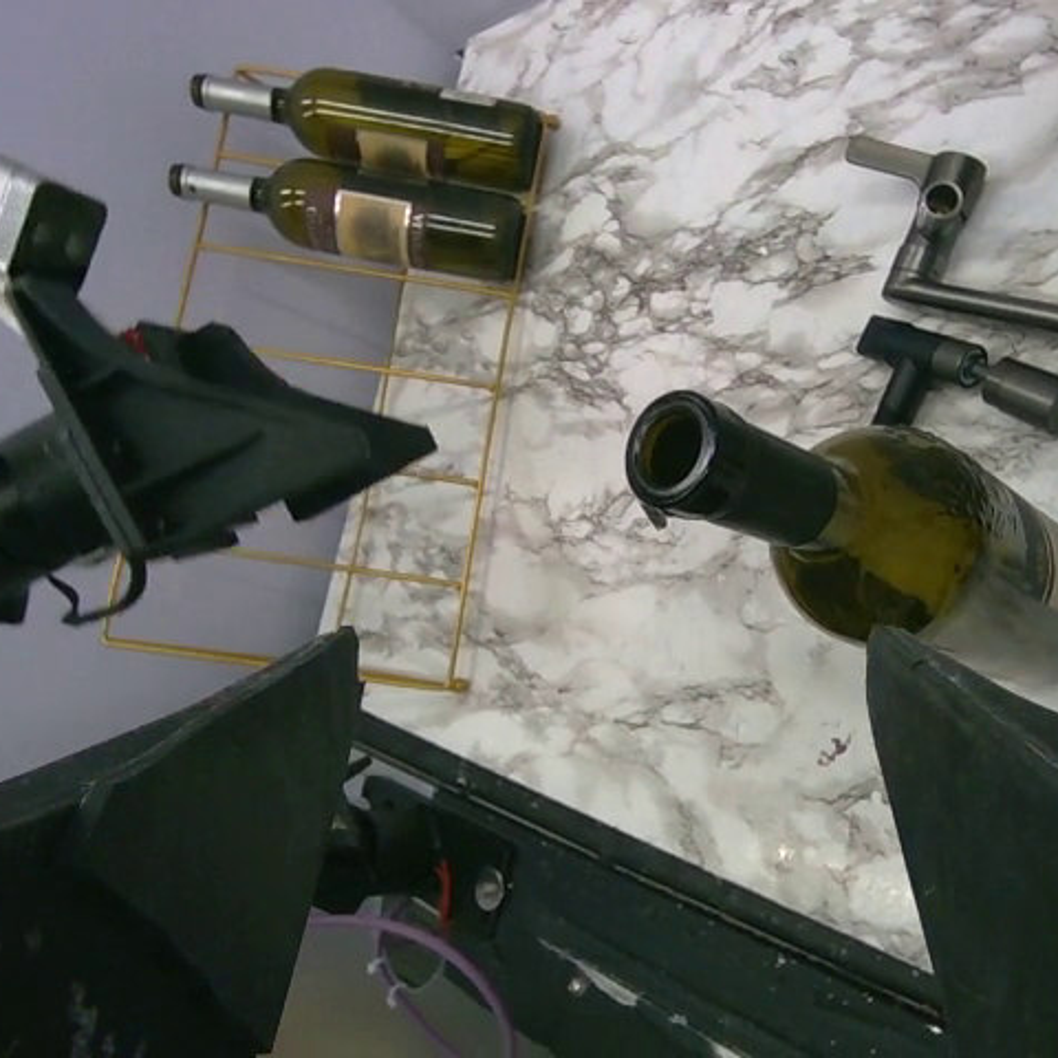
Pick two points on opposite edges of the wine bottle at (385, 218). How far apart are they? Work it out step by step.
Actual size ≈ 29.1 cm
Endpoints: (171, 180), (518, 243)
Size in the image = √((518 − 171)² + (243 − 180)²) = 353 px
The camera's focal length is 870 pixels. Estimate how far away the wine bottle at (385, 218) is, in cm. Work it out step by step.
Depth = focal length × actual size / size in the image = 870 × 29.1 / 353 = 71.7 cm
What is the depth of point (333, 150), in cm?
73.1
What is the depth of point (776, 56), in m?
0.616
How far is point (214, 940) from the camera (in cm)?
9.8
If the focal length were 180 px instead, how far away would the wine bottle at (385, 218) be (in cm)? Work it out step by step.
Depth = focal length × actual size / size in the image = 180 × 29.1 / 353 = 14.8 cm
